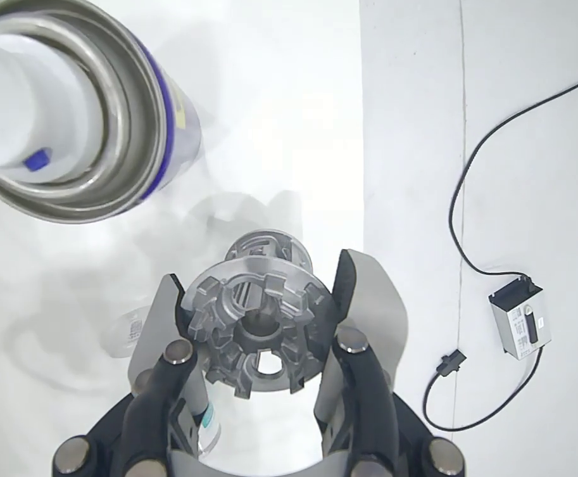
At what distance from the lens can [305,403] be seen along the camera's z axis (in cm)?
21.4

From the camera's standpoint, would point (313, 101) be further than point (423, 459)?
Yes

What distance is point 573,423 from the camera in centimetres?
123.6

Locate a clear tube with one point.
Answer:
[130, 331]

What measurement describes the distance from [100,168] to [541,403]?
5.370 feet

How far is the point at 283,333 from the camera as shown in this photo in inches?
4.12

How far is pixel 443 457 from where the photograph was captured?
0.211ft

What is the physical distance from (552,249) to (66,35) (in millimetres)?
1211

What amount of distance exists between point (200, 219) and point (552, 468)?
2.07 metres

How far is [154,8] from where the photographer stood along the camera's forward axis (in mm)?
127

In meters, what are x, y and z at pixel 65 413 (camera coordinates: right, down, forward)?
(-0.150, 0.118, 0.185)

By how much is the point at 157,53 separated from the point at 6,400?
229mm

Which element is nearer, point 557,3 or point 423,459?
point 423,459

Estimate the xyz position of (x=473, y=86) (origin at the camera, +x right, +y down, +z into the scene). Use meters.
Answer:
(0.438, -0.361, 0.742)

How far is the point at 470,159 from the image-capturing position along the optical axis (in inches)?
31.11

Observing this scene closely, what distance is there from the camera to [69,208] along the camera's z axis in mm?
59

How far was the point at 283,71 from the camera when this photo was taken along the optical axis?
0.14m
